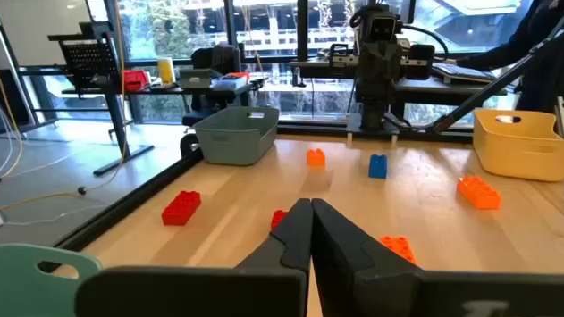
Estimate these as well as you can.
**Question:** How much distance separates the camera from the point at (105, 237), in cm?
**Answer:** 39.1cm

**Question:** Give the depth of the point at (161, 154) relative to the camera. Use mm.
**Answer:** 3456mm

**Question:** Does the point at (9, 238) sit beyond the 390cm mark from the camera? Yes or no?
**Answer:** No

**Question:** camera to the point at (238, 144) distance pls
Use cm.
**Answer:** 57.8cm

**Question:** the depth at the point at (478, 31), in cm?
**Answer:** 261.4cm

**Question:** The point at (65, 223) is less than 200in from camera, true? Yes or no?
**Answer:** Yes

